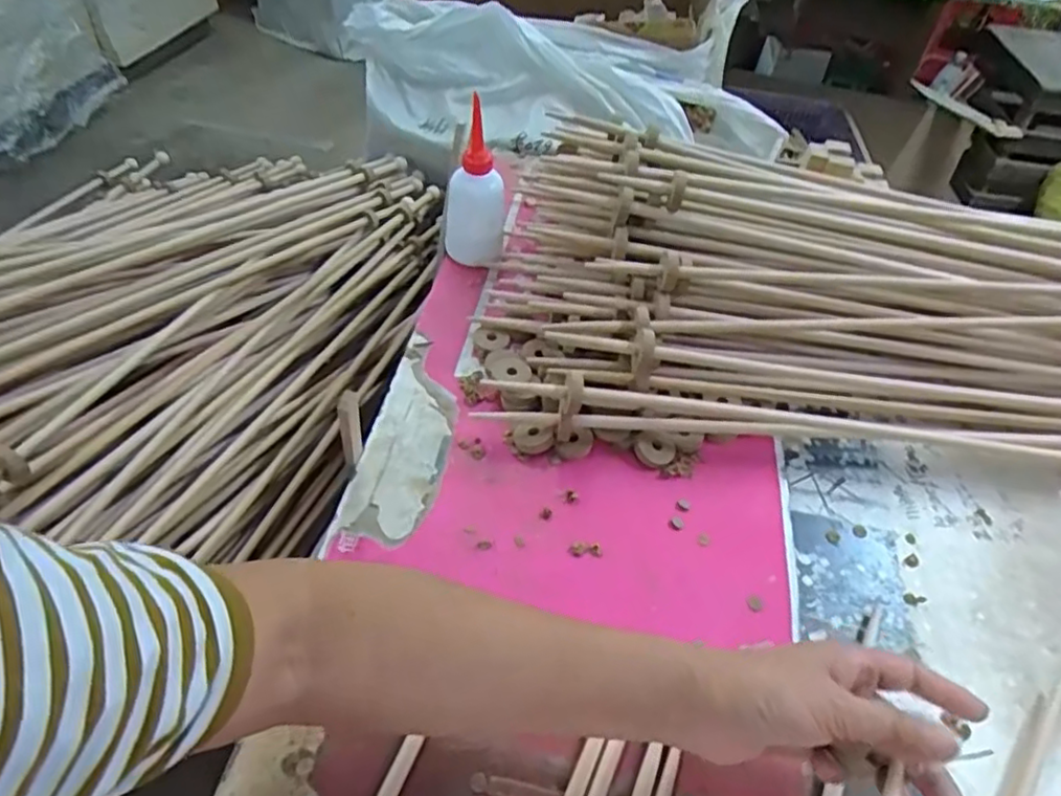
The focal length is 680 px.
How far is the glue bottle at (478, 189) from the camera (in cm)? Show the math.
Edge pixels: (475, 91), (475, 267)
True size ≈ 17.4 cm
Size in the image = 267 − 91 = 176 px
Depth = focal length × true size / size in the image = 680 × 17.4 / 176 = 67.2 cm
